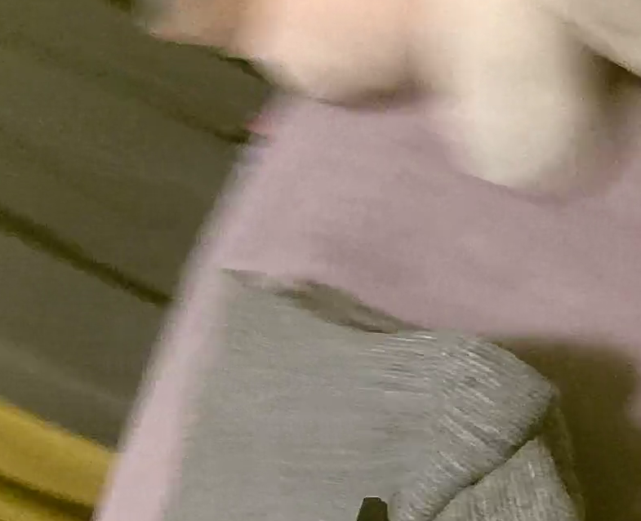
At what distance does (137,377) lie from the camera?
1.169m

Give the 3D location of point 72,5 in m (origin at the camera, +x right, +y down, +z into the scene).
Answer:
(-0.485, -0.504, 1.039)

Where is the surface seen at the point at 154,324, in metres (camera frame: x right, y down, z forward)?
(-0.328, 0.116, 1.172)

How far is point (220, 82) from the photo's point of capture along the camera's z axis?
1.176 metres

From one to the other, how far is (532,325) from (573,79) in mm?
90

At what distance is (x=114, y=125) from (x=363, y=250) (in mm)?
931

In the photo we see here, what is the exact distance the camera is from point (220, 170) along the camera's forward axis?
120.2cm

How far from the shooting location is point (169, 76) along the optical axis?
1.140m

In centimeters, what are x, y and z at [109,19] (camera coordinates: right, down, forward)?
(-41.5, -47.6, 107.1)

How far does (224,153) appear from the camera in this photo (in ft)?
3.946

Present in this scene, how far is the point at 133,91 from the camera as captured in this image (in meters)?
1.118

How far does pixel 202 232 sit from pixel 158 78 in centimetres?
32.0

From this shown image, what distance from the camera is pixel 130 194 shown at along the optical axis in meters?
1.139

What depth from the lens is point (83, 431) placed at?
44.63 inches

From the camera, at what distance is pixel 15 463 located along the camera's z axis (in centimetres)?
109.2

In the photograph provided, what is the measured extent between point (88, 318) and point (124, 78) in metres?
0.458
